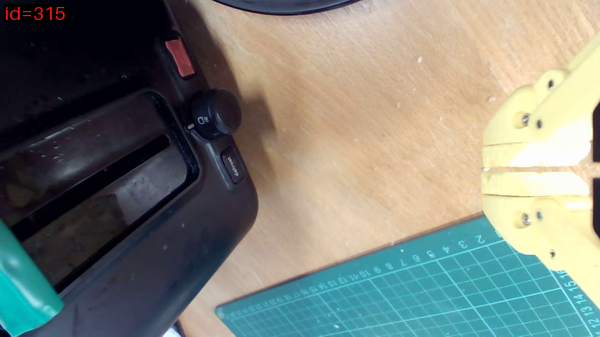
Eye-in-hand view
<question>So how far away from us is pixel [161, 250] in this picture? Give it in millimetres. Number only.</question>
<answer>234</answer>
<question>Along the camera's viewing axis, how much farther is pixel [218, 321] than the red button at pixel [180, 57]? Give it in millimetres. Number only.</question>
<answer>275</answer>
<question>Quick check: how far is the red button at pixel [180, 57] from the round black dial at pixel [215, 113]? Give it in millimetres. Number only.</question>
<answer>54</answer>
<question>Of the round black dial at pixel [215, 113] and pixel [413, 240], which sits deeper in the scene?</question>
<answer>pixel [413, 240]</answer>
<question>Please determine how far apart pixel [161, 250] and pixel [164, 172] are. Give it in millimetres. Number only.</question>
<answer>53</answer>
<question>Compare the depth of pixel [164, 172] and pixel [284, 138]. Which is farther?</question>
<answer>pixel [284, 138]</answer>
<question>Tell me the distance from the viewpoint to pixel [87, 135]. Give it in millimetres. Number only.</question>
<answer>200</answer>
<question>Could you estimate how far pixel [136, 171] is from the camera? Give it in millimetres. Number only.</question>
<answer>225</answer>
